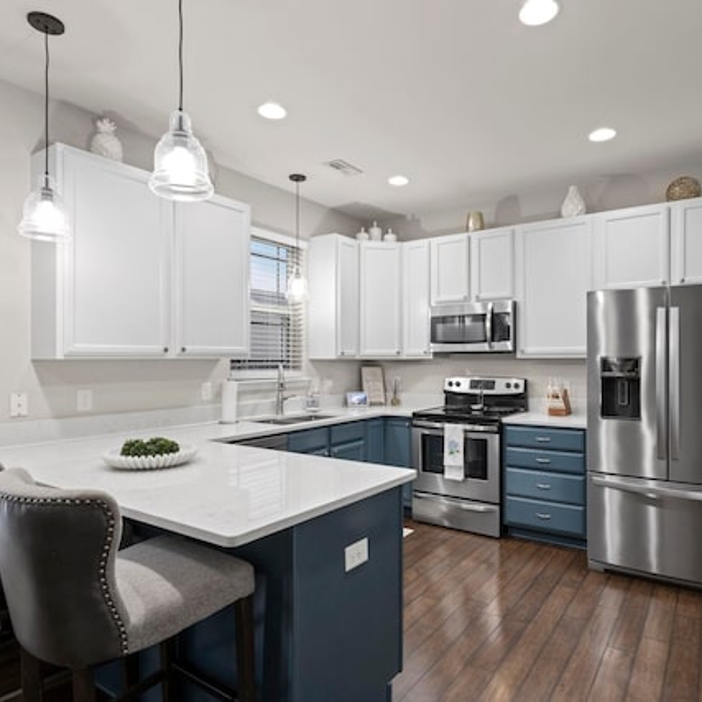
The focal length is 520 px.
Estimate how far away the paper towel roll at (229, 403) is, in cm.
366.8
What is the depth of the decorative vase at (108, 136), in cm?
290.2
